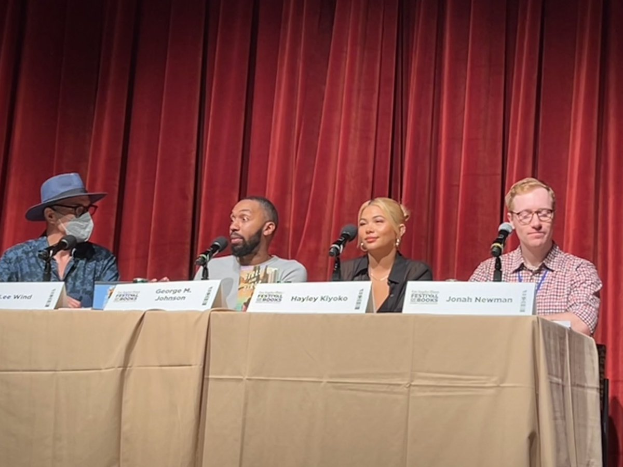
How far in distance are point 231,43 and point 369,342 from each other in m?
2.75

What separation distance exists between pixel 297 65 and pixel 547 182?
1.39m

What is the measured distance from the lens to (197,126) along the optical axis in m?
4.70

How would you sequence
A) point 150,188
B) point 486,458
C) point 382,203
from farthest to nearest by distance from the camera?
point 150,188 → point 382,203 → point 486,458

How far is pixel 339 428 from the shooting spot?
2268mm

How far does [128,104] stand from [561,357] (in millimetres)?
3312

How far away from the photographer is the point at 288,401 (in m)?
2.33

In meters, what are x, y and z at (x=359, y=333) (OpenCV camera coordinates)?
(0.12, 0.26, 2.30)

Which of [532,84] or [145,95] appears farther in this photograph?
[145,95]

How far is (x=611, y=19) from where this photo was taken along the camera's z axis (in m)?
3.95

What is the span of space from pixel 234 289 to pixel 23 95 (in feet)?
6.34

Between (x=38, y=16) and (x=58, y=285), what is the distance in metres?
2.68

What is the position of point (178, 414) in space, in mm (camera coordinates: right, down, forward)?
(-359, 488, 2400)

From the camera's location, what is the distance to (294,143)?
14.5 feet

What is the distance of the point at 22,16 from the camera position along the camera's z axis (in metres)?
5.00

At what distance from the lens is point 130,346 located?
8.27ft

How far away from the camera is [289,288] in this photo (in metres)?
2.49

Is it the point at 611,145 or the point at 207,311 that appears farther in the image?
the point at 611,145

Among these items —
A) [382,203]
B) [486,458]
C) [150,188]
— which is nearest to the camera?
[486,458]

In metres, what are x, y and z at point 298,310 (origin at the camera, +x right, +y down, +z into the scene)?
(-0.04, 0.21, 2.44)

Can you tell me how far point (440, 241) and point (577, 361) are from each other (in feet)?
5.32

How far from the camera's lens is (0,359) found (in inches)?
105

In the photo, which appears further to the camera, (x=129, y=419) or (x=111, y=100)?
(x=111, y=100)
